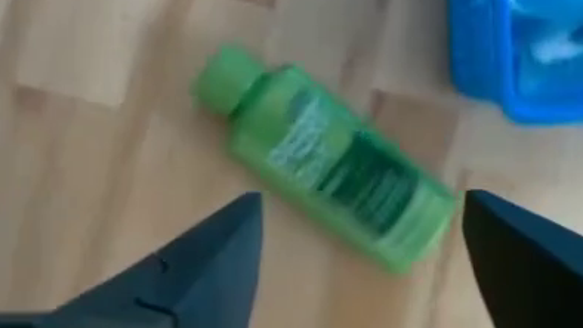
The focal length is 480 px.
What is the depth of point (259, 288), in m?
0.17
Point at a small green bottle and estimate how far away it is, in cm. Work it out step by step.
Pixel: (327, 173)
Edge pixels: (207, 61), (432, 246)
Size in pixels = √((432 − 207)² + (246 − 61)²) = 291 px
Real size ≈ 10.4 cm
Distance = focal length × real size / size in pixels = 480 × 10.4 / 291 = 17.2 cm
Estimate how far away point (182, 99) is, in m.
0.17
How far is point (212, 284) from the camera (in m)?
0.07
